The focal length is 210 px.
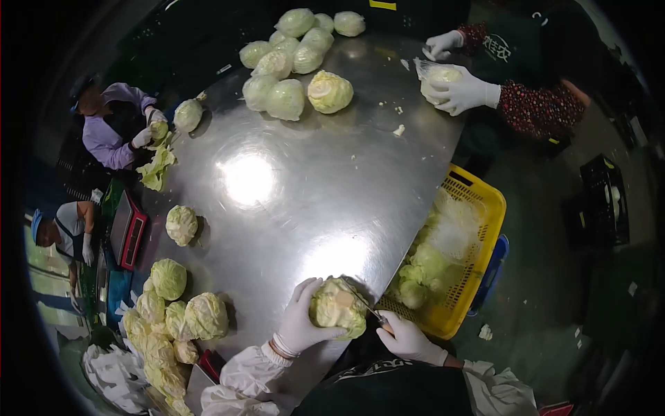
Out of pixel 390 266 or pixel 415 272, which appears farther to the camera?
pixel 415 272

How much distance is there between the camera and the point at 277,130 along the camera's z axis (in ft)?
2.067

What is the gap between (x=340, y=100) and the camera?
21.30 inches

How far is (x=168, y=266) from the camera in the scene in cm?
49.2

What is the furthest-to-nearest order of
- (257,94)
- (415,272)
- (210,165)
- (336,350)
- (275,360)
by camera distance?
(415,272)
(210,165)
(257,94)
(336,350)
(275,360)

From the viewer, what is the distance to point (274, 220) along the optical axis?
1.749 feet

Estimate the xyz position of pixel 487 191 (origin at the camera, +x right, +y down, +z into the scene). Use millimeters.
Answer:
(552, -89, 760)

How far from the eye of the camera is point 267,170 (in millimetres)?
581

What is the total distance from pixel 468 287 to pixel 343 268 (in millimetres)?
525

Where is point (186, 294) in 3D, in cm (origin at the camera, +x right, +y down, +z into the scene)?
(-58.3, 28.2, 53.0)

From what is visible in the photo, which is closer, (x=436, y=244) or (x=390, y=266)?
(x=390, y=266)

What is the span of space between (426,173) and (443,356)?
42.9 centimetres

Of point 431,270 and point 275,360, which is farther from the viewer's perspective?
point 431,270

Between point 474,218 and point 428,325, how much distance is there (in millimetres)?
530

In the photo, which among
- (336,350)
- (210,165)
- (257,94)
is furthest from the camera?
(210,165)

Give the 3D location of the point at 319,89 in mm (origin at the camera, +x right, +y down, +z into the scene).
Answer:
(-97, -341, 512)

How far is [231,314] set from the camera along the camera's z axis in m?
0.517

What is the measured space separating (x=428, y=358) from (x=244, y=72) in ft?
4.415

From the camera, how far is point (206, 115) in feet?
2.514

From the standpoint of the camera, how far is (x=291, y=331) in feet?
1.043

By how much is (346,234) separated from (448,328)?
0.560 meters

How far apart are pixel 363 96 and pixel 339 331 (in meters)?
0.655

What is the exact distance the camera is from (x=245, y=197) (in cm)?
57.1
